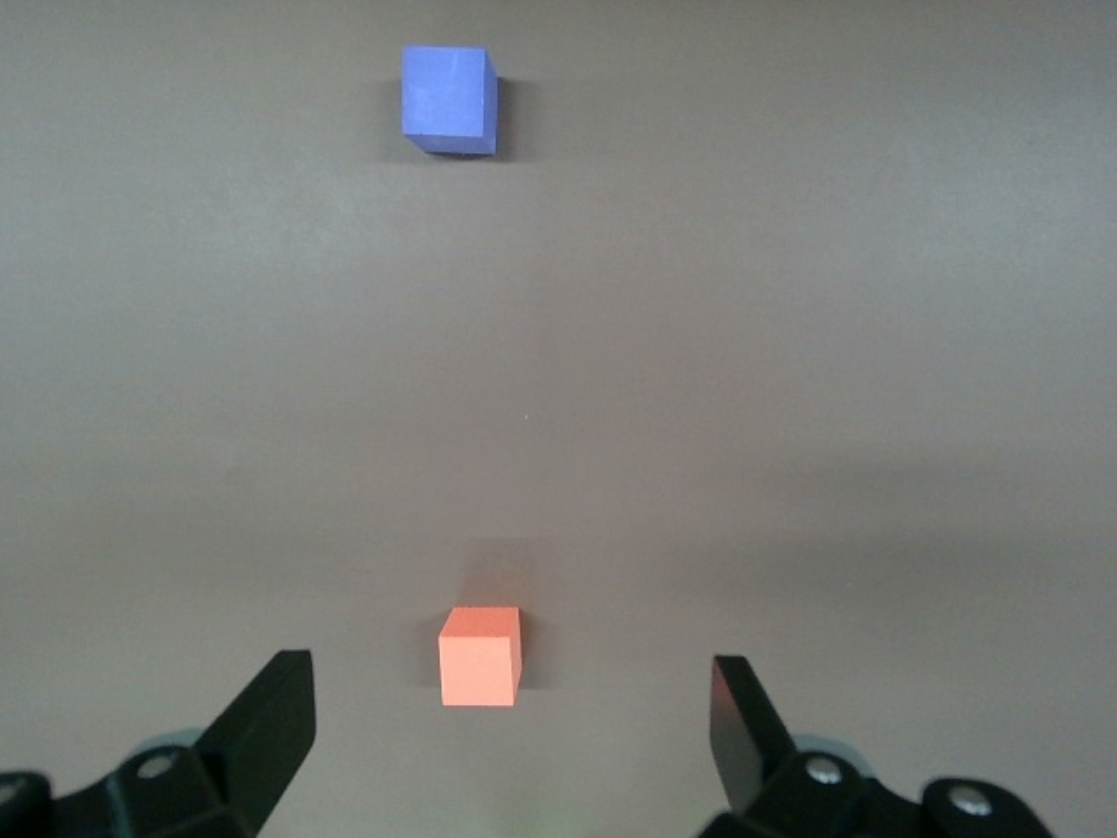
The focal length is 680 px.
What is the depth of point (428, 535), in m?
0.605
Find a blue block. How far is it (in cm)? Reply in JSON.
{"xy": [447, 79], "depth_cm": 48.0}
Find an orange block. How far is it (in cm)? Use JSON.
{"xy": [479, 638], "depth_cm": 55.9}
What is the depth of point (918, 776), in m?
0.623
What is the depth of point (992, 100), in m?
0.522
